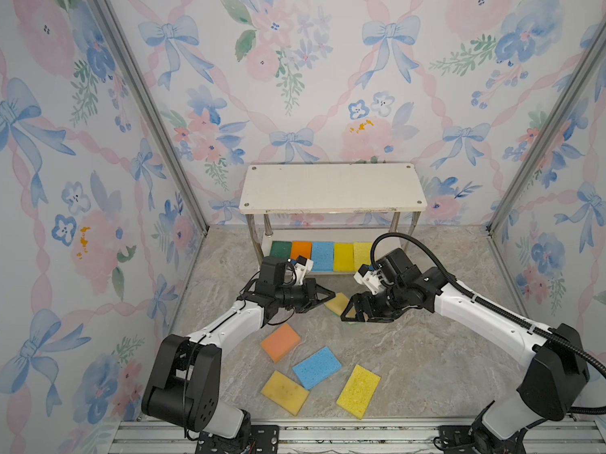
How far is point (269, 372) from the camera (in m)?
0.868
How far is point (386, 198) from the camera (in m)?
0.819
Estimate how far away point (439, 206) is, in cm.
119.6
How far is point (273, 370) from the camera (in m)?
0.858
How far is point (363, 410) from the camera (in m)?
0.793
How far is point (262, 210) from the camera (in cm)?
79.2
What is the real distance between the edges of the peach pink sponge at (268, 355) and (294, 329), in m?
0.103
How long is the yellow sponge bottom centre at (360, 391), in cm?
11.4
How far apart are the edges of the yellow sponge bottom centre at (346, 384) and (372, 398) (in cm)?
7.9
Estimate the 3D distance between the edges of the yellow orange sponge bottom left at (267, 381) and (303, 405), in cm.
11.8
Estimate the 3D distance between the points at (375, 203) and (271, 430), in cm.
64.5
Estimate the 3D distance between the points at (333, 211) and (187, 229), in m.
0.658
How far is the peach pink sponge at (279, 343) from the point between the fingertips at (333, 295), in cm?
23.2
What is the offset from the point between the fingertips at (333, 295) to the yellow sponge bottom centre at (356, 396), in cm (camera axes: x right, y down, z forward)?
6.3, 27.0, -2.8
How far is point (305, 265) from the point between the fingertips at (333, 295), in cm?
11.3
